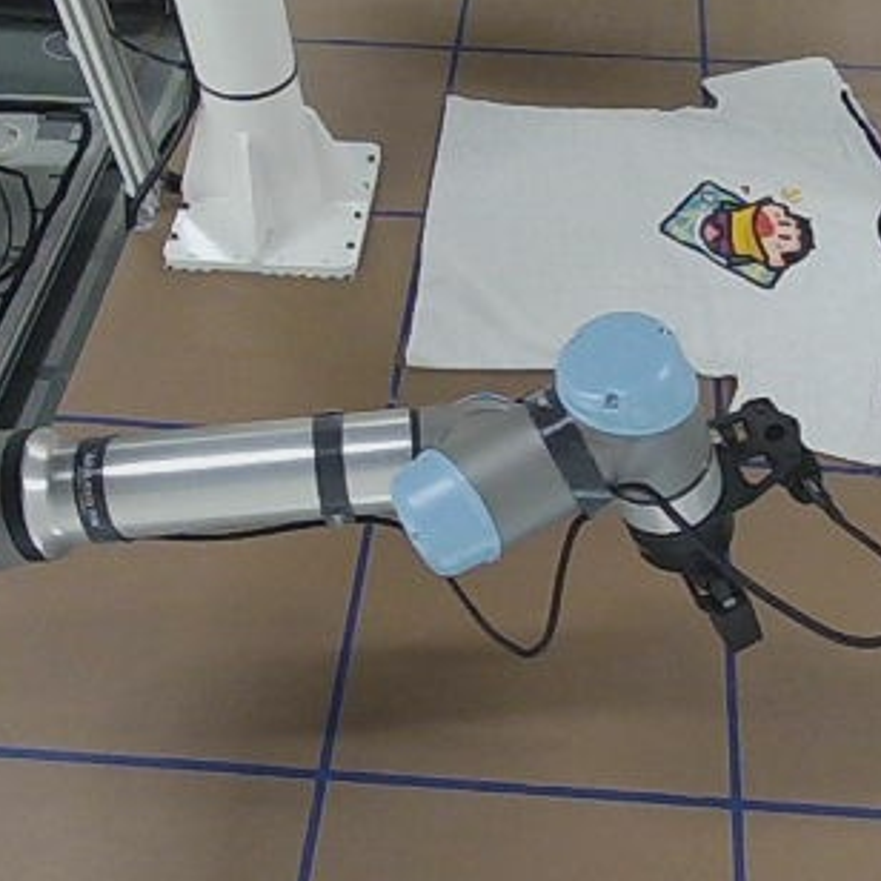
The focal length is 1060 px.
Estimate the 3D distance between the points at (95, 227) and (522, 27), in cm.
145.5
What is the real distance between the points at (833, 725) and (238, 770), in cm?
58.8
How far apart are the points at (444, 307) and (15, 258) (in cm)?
154.3
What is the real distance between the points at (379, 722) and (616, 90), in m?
1.081
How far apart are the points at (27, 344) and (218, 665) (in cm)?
162.1
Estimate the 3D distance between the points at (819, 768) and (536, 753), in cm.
27.6
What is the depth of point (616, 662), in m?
1.092
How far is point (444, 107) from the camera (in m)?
1.615
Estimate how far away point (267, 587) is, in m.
1.141
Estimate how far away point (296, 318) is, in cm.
136.7
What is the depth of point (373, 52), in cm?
169.8
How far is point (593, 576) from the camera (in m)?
1.149
